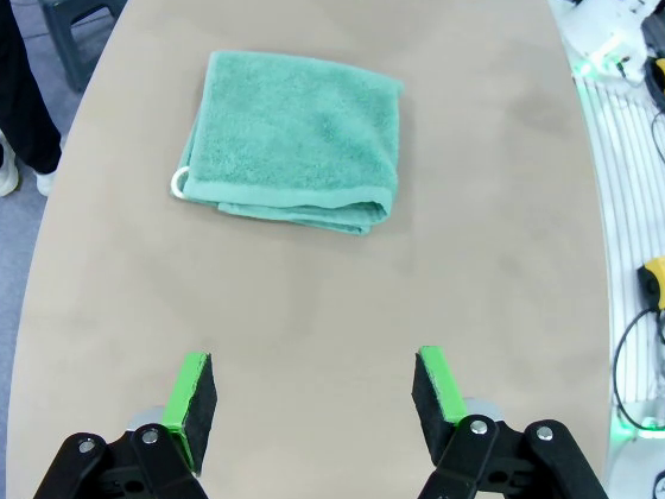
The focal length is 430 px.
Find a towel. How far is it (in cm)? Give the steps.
Pixel: (291, 141)
Opposite edges: (194, 124), (398, 156)
Apparent size = sqrt((398 - 194)^2 + (156 - 124)^2) = 206 px
Physical size ≈ 19.7 cm
Distance = focal length * physical size / apparent size = 430 * 19.7 / 206 = 41.1 cm
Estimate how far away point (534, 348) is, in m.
0.38
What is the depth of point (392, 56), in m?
0.46
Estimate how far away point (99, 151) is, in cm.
39.0
